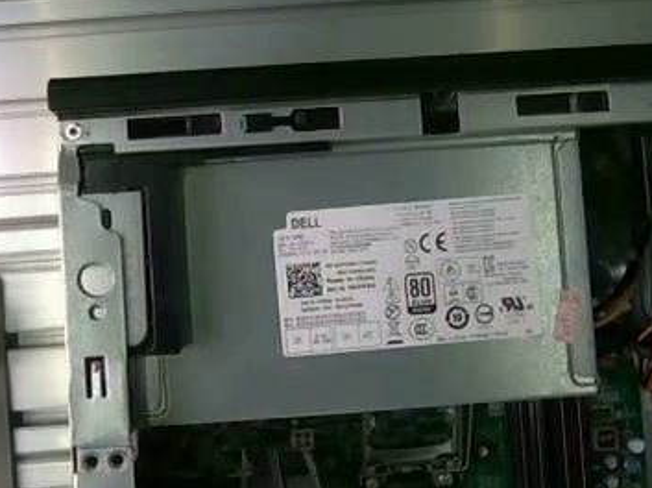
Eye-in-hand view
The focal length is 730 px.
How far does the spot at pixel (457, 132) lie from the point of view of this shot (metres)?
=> 0.215 metres
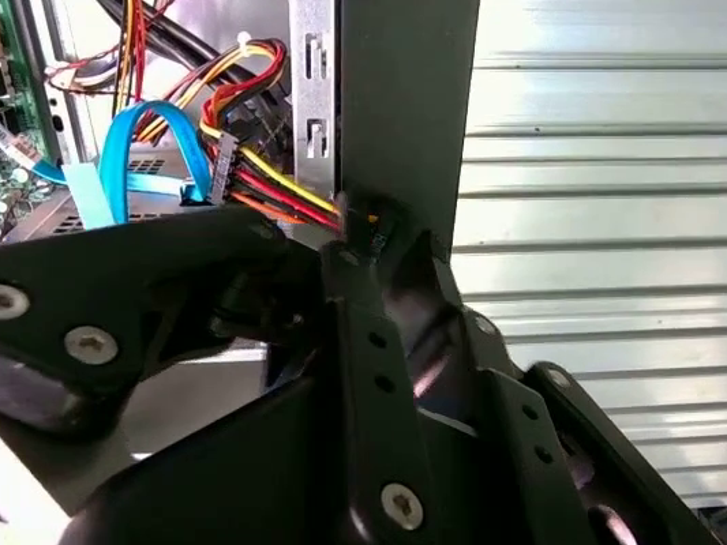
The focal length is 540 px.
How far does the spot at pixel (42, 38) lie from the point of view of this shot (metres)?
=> 0.275 metres
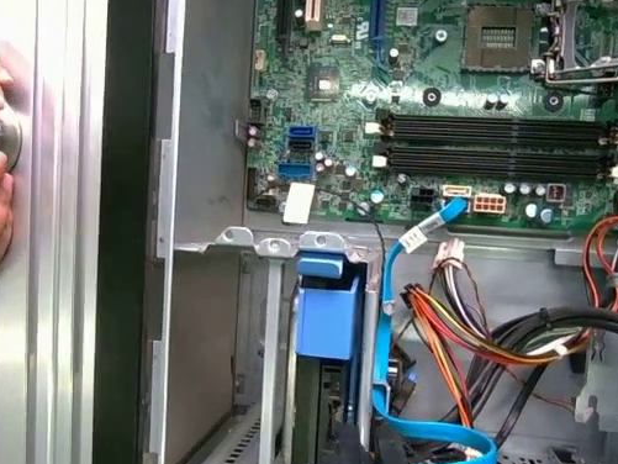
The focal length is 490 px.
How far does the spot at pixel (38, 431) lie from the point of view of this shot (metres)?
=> 0.389 metres
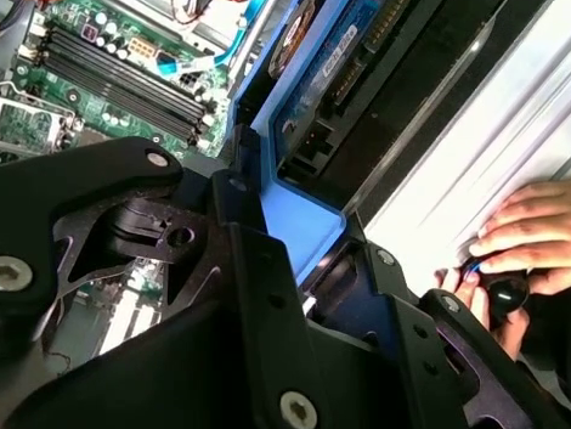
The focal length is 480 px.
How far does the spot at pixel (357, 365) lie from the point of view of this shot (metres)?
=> 0.088 metres
